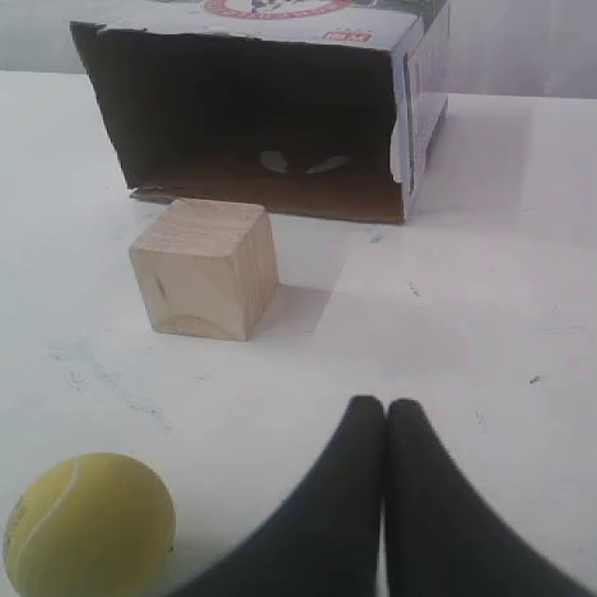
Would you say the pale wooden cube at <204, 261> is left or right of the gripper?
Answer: I'd say left.
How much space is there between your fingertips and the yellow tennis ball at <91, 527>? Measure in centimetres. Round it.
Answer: Approximately 16 centimetres.
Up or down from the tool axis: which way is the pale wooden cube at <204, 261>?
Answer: To aim directly at the pale wooden cube at <204, 261>, the end effector must shift, in its own frame, down.
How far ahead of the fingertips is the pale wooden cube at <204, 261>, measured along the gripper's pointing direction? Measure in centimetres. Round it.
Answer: Approximately 23 centimetres.
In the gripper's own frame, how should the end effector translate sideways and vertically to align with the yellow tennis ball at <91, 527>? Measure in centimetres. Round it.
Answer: The gripper should go 10 centimetres to the left and 9 centimetres down.
